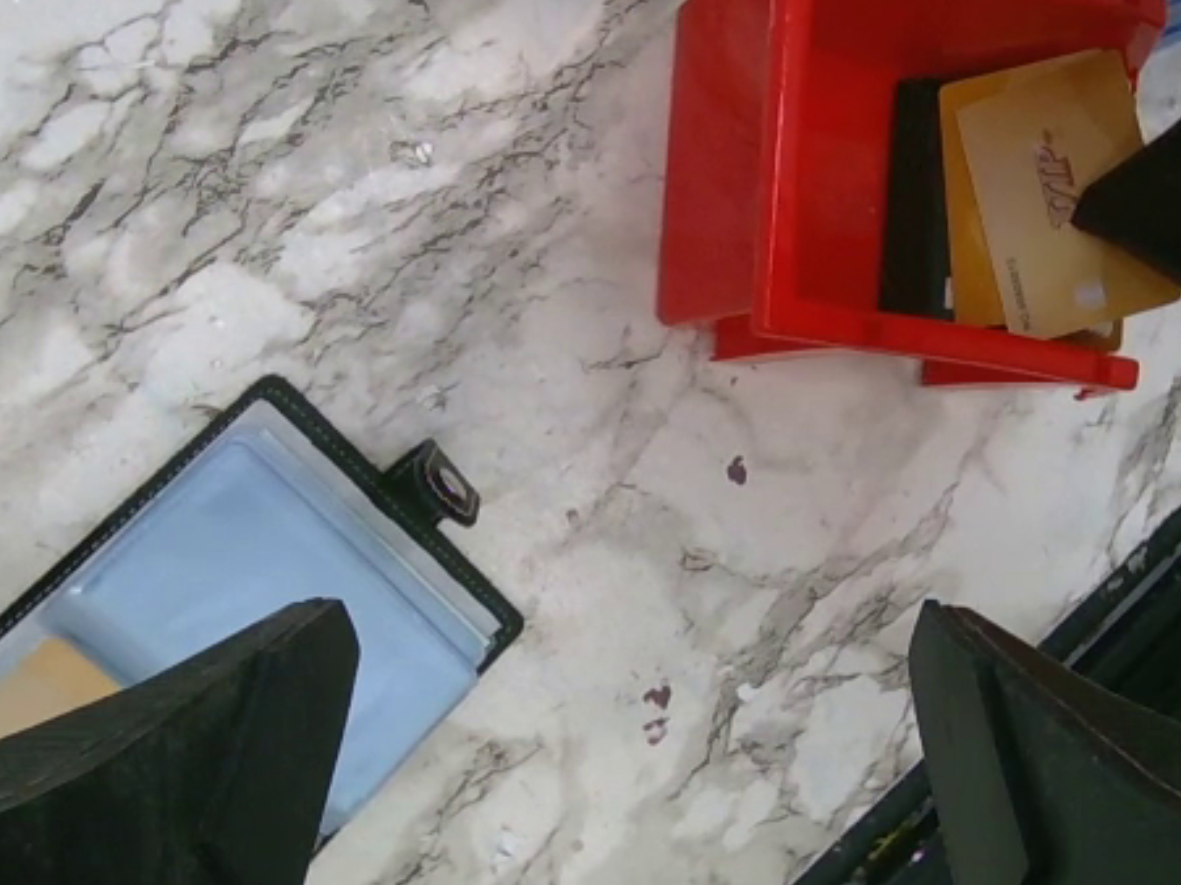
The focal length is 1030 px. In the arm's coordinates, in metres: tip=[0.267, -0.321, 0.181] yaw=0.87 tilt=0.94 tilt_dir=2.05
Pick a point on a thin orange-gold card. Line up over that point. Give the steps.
Thin orange-gold card: pixel (27, 692)
Going straight down, the gripper lands at: (392, 553)
Gap right in the picture ≈ -0.089 m
Gap up in the picture ≈ -0.032 m
Picture right, in the arm's axes = (cos(yaw), sin(yaw)) = (cos(0.87), sin(0.87)) = (0.645, 0.764)
Picture up, in the arm's axes = (-sin(yaw), cos(yaw)) = (-0.764, 0.645)
Move = gap right × picture right + gap up × picture up = -0.089 × (0.645, 0.764) + (-0.032) × (-0.764, 0.645) = (-0.033, -0.089) m
New position = tip + move = (0.267, -0.321) + (-0.033, -0.089) = (0.234, -0.410) m
Length of the move = √((-0.033)² + (-0.089)²) = 0.095 m
Lined up before moving (within 0.02 m)? 0.095 ≥ 0.02, so no
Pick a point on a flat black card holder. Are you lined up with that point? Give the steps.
Flat black card holder: pixel (289, 566)
Going straight down, the gripper lands at: (392, 553)
Gap right in the picture ≈ -0.028 m
Gap up in the picture ≈ -0.003 m
Picture right, in the arm's axes = (cos(yaw), sin(yaw)) = (cos(0.87), sin(0.87)) = (0.645, 0.764)
Picture up, in the arm's axes = (-sin(yaw), cos(yaw)) = (-0.764, 0.645)
Move = gap right × picture right + gap up × picture up = -0.028 × (0.645, 0.764) + (-0.003) × (-0.764, 0.645) = (-0.016, -0.023) m
New position = tip + move = (0.267, -0.321) + (-0.016, -0.023) = (0.251, -0.344) m
Length of the move = √((-0.016)² + (-0.023)²) = 0.028 m
Lined up (within 0.02 m)? 0.028 ≥ 0.02, so no
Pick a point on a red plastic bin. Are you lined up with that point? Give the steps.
Red plastic bin: pixel (747, 147)
Going straight down, the gripper lands at: (392, 553)
Gap right in the picture ≈ 0.085 m
Gap up in the picture ≈ 0.111 m
Picture right, in the arm's axes = (cos(yaw), sin(yaw)) = (cos(0.87), sin(0.87)) = (0.645, 0.764)
Picture up, in the arm's axes = (-sin(yaw), cos(yaw)) = (-0.764, 0.645)
Move = gap right × picture right + gap up × picture up = 0.085 × (0.645, 0.764) + 0.111 × (-0.764, 0.645) = (-0.030, 0.137) m
New position = tip + move = (0.267, -0.321) + (-0.030, 0.137) = (0.237, -0.184) m
Length of the move = √((-0.030)² + 0.137²) = 0.140 m
Lined up (within 0.02 m)? 0.140 ≥ 0.02, so no
